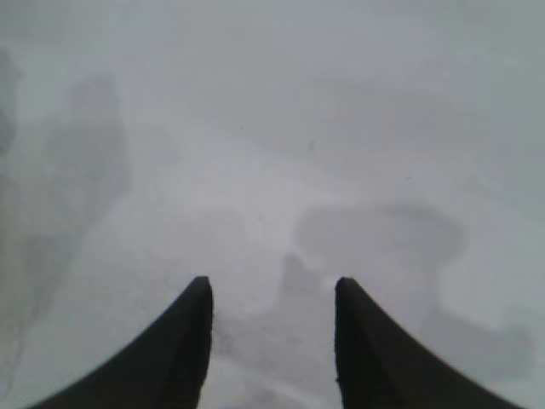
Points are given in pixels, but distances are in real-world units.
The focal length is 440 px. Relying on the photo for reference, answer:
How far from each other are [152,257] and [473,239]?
180mm

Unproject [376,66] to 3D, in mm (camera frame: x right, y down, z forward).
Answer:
(60, -75, 258)

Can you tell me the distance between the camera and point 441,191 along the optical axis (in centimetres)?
23.2

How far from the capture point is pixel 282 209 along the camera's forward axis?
0.250 meters

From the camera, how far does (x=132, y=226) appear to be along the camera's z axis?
27.2 cm

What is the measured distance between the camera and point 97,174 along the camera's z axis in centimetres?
28.6

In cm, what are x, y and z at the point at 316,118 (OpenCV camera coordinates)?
(2.4, -4.6, 25.9)

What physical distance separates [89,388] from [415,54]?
0.793 ft

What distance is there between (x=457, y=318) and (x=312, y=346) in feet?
0.241

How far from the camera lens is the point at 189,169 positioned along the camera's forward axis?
271 mm

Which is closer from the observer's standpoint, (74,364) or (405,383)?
(405,383)

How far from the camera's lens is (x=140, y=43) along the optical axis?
304 mm

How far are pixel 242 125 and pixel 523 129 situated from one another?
15.5 centimetres

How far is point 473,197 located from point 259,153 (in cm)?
12.1

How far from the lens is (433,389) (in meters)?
0.071

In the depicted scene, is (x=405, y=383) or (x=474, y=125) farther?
(x=474, y=125)

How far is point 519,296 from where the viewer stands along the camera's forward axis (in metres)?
0.212

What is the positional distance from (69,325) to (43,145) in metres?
0.123

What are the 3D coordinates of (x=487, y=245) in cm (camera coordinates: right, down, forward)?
(10.6, 2.5, 22.1)

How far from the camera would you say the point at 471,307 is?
216 millimetres
